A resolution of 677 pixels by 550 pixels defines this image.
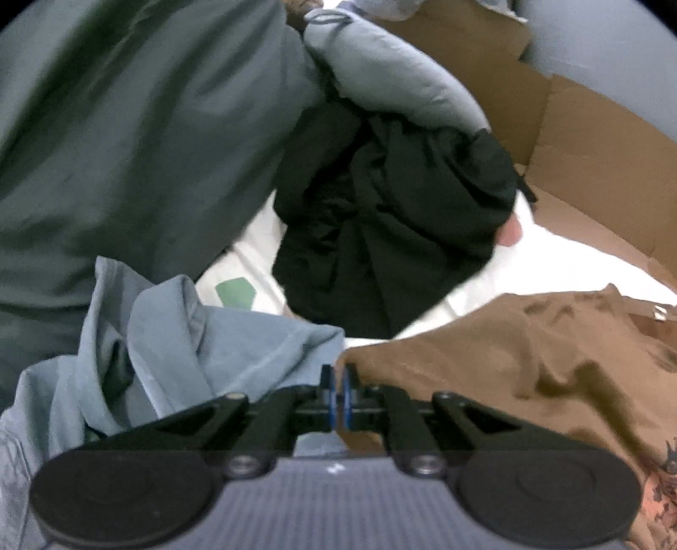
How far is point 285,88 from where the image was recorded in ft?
0.847

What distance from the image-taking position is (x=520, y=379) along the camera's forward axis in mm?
208

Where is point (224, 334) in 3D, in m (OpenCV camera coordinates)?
(-0.090, 0.025, 0.252)

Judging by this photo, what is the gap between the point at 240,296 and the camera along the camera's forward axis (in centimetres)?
29.2

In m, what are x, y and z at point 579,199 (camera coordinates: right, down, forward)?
(0.402, -0.171, 0.381)

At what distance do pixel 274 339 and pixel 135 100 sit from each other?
0.745 ft

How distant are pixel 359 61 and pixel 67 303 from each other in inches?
13.37

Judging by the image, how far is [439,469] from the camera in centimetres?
5.8

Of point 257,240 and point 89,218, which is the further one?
point 257,240

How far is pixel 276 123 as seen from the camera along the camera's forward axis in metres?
0.268

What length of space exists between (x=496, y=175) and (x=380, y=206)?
12.5cm

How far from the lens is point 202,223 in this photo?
273 mm

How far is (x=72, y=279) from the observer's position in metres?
0.190

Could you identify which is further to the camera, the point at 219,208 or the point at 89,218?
the point at 219,208

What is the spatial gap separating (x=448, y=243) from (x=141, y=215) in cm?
26.0

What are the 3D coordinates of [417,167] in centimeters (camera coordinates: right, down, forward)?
(7.6, -12.3, 26.1)

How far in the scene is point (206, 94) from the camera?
0.217 metres

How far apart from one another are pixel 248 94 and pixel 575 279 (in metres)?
0.368

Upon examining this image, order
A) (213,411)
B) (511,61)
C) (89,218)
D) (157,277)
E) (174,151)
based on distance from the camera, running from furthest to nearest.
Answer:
(511,61), (157,277), (174,151), (89,218), (213,411)

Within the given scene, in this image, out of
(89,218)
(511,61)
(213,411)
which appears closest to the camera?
(213,411)

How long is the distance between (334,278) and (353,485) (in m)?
0.228

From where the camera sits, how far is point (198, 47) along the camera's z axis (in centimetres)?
18.5

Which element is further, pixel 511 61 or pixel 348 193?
pixel 511 61
